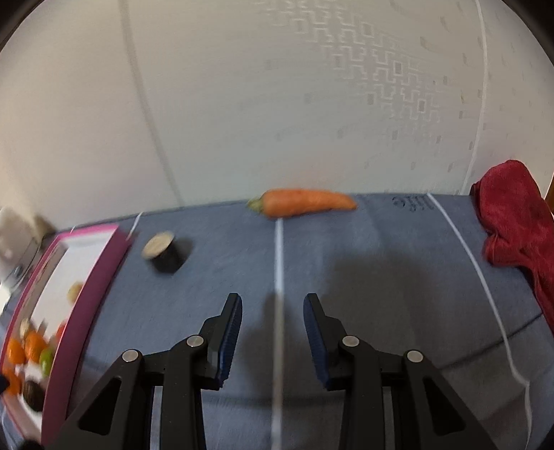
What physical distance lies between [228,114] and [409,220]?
212 millimetres

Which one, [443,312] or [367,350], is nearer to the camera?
[367,350]

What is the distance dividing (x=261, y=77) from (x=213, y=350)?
0.206 m

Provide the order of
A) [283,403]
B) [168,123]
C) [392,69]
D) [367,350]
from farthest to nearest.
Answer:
[168,123], [392,69], [283,403], [367,350]

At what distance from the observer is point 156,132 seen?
199 millimetres

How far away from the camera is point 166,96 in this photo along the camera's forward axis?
174 mm

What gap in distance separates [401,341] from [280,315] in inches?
3.49

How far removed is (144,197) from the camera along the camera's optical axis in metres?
0.255

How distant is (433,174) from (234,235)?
0.822 feet

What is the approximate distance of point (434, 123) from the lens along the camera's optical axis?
18.0 centimetres

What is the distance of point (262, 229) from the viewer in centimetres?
21.6

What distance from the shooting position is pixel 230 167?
0.231 meters

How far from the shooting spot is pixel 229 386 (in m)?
0.110

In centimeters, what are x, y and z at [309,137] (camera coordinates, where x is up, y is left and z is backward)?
(8.8, -3.2, -20.7)

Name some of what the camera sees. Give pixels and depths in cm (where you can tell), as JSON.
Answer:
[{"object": "carrot", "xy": [302, 202], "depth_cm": 21.5}, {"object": "red cloth", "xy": [521, 234]}]

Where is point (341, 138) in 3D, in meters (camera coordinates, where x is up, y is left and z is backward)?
(0.089, -0.065, -0.206)

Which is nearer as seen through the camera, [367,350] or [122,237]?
[367,350]

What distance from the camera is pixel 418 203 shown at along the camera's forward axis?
8.70 inches
